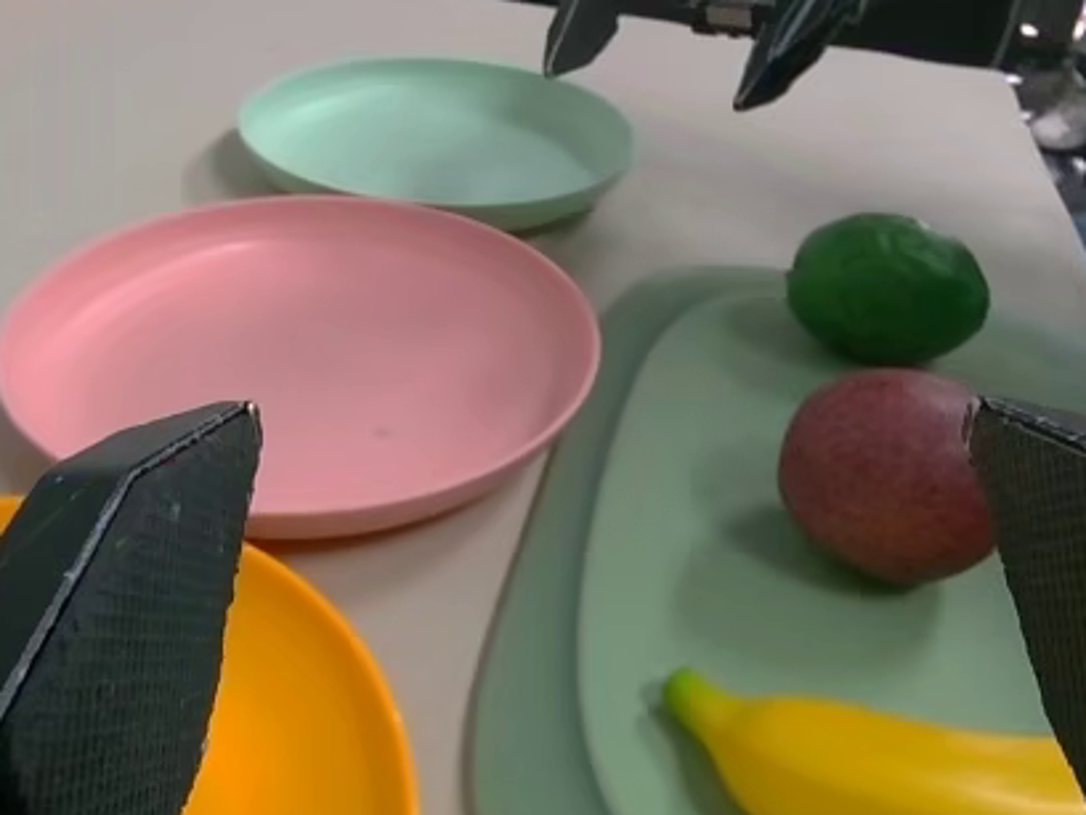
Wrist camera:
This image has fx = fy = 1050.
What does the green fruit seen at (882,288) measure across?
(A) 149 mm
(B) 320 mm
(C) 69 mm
(C)
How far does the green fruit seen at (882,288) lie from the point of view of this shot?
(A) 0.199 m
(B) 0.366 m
(B)
